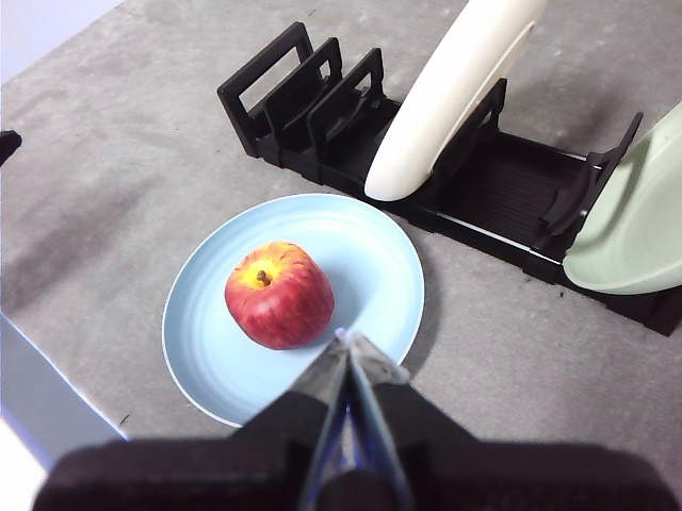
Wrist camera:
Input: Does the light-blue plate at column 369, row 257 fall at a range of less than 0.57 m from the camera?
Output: Yes.
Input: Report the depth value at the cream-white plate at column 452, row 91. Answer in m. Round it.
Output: The cream-white plate at column 452, row 91 sits about 0.26 m away.
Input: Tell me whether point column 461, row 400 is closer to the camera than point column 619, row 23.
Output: Yes.
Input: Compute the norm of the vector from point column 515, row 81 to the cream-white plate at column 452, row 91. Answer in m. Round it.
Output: Approximately 0.27 m.
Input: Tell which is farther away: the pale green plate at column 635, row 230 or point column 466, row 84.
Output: Probably the pale green plate at column 635, row 230.
